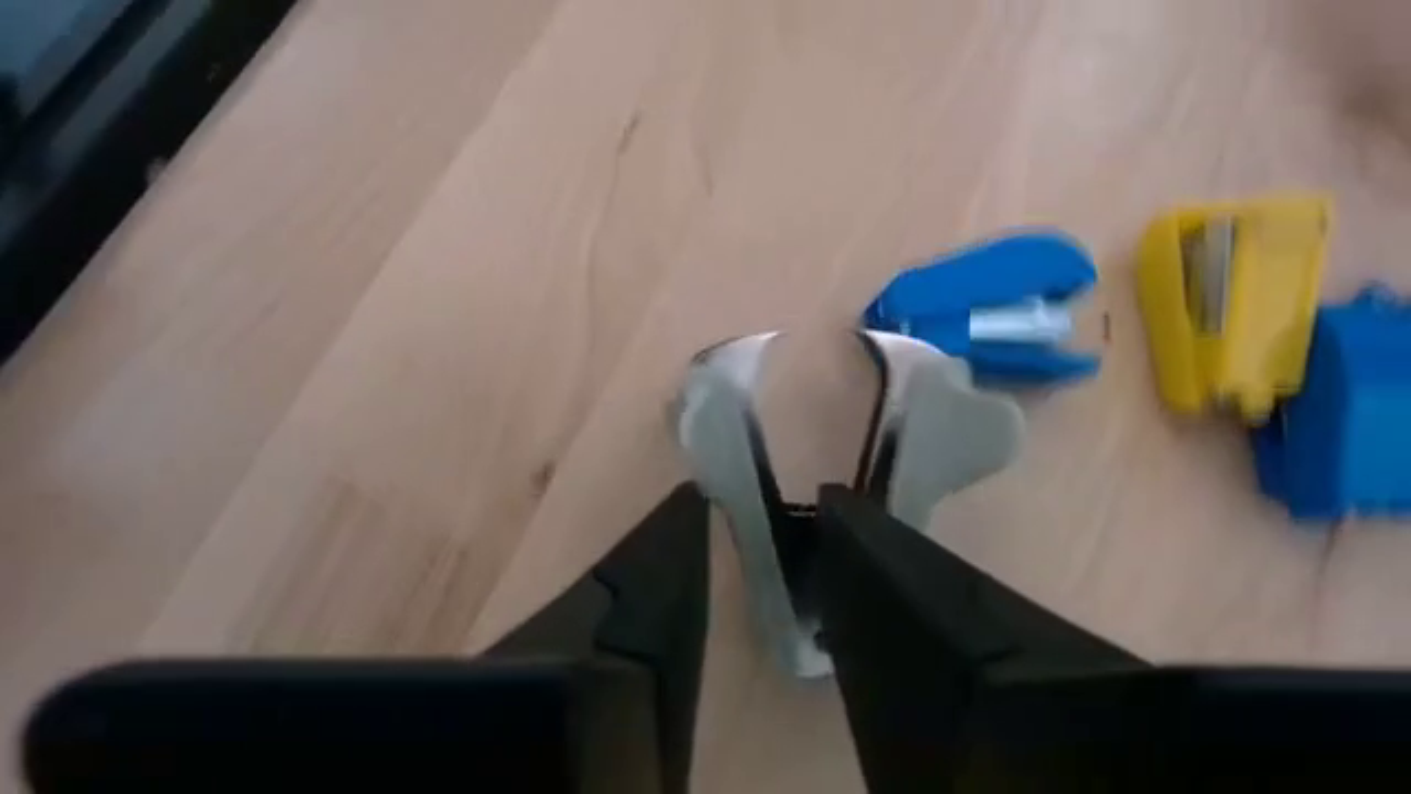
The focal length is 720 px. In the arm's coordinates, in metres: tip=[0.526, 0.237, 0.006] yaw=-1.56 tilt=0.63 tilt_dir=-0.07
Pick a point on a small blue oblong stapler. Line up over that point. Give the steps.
Small blue oblong stapler: at (977, 301)
Spot straight below the gripper: (771, 522)
Gap right in the picture ≈ 0.037 m
Gap up in the picture ≈ 0.038 m
Picture right, in the arm's axes = (cos(yaw), sin(yaw)) = (cos(-1.56), sin(-1.56)) = (0.011, -1.000)
Picture up, in the arm's axes = (-sin(yaw), cos(yaw)) = (1.000, 0.011)
Move = gap right × picture right + gap up × picture up = 0.037 × (0.011, -1.000) + 0.038 × (1.000, 0.011) = (0.038, -0.037) m
Goal = tip + move = (0.526, 0.237) + (0.038, -0.037) = (0.564, 0.200) m
Distance to move = √(0.038² + (-0.037)²) = 0.053 m
Lined up before the move (within 0.02 m)? 0.053 ≥ 0.02, so no
